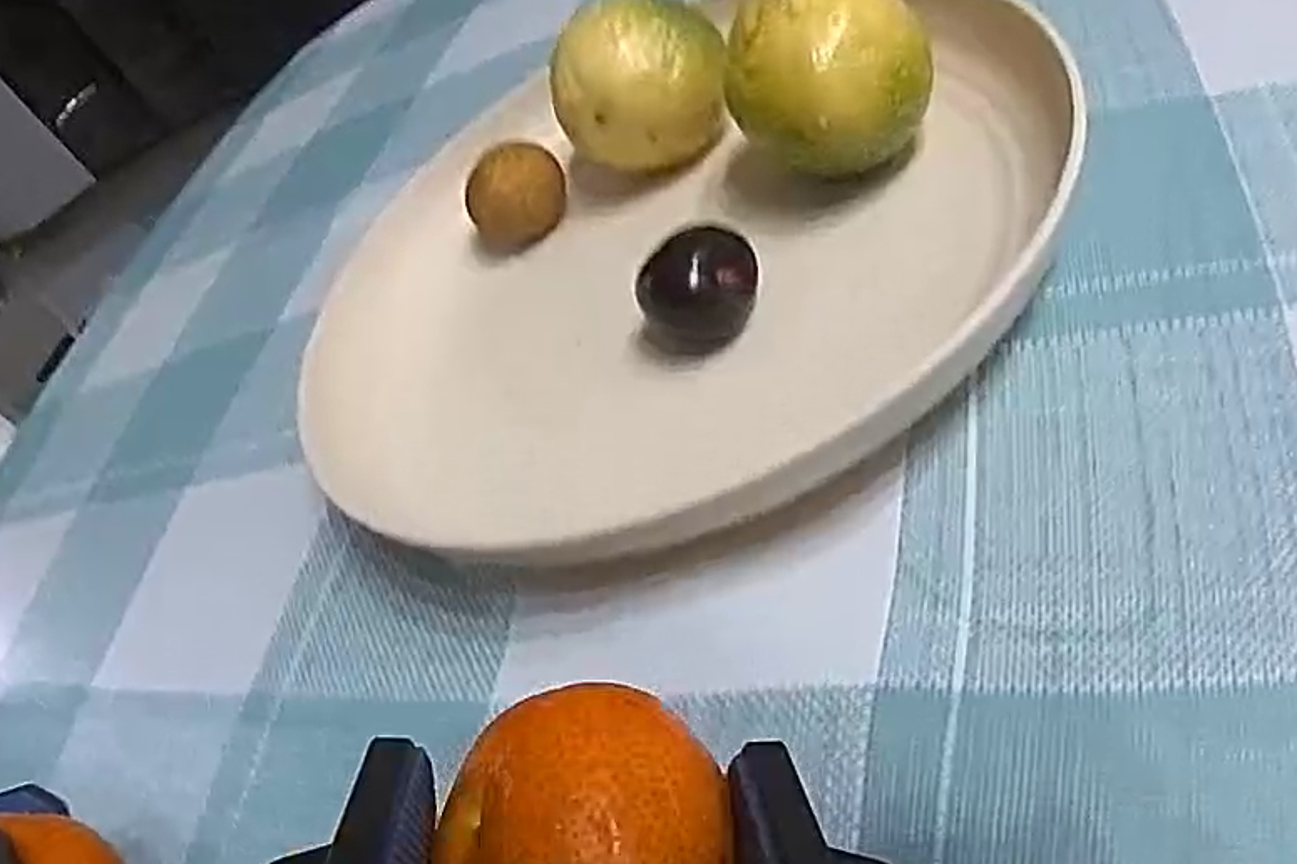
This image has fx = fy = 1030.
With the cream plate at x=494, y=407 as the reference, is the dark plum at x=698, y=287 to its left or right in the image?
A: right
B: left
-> A: right
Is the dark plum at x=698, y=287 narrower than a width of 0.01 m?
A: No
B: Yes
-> A: No
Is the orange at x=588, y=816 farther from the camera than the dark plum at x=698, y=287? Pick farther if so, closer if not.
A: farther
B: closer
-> B: closer
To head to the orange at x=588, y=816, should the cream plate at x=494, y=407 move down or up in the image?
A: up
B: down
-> B: down
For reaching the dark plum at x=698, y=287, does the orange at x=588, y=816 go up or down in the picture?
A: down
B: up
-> B: up
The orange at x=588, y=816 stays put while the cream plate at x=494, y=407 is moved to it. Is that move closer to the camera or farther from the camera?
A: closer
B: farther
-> A: closer
